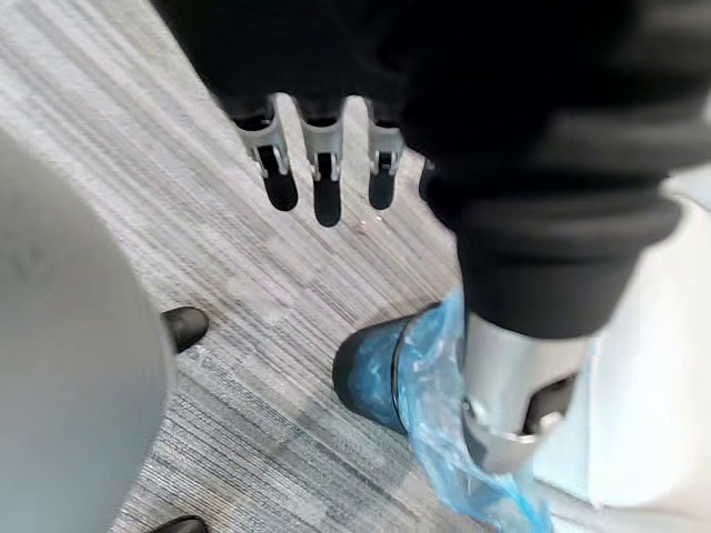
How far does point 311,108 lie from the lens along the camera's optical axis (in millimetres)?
107

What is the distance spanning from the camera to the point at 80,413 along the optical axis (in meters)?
0.12

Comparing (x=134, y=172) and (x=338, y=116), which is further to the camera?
(x=134, y=172)

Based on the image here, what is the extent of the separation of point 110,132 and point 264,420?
0.52 meters

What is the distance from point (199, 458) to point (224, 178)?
0.46m

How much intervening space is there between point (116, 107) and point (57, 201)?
54.5 centimetres

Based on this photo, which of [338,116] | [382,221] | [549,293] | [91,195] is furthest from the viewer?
[382,221]

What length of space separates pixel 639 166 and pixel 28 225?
6.26 inches

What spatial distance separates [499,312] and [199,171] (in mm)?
624

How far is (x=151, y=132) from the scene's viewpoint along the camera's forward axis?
54.7cm

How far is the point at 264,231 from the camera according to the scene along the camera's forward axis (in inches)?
23.91

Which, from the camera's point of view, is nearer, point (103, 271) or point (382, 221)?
point (103, 271)

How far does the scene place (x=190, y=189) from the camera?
22.06 inches

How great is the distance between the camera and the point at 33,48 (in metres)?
0.49

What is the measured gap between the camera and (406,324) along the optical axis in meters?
0.51

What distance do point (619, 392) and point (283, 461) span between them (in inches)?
20.52

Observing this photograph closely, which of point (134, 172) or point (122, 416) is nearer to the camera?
point (122, 416)

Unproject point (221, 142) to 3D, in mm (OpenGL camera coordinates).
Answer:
(-258, 237, -599)

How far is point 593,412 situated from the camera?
0.48 metres

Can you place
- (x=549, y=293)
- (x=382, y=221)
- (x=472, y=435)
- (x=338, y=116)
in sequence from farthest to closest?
1. (x=382, y=221)
2. (x=338, y=116)
3. (x=472, y=435)
4. (x=549, y=293)

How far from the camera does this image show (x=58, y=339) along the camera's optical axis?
0.365 ft

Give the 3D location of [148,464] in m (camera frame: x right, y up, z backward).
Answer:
(-0.306, -0.268, -0.469)

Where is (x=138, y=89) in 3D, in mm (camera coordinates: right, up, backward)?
(-375, 306, -550)
